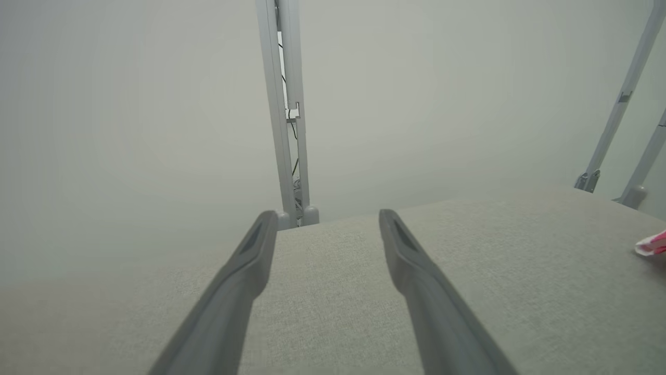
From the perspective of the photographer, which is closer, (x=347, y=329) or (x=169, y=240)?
(x=347, y=329)

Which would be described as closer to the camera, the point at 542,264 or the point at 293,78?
the point at 542,264

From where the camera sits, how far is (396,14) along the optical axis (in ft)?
1.678

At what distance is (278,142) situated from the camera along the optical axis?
1.861 ft

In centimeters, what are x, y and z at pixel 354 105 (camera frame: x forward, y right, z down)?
(57.8, 4.8, -21.5)

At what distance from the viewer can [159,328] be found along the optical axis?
8.79 inches

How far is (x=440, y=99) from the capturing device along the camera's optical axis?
0.623 metres

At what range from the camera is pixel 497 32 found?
577 mm

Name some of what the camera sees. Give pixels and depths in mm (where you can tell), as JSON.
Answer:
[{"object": "grey upright post", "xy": [293, 103], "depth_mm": 544}, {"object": "red garment", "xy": [653, 245]}]

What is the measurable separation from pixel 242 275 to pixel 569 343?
26.8cm

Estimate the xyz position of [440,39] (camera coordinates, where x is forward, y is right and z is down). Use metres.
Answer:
(0.556, 0.240, -0.359)

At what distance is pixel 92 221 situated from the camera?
1.744ft

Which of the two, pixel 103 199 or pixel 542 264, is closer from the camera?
pixel 542 264

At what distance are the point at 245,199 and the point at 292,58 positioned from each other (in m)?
0.324

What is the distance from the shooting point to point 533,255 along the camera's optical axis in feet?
0.957

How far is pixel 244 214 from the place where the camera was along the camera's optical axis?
62.5cm

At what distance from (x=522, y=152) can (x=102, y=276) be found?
99.4 cm

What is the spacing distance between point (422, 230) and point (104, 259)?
70.4cm
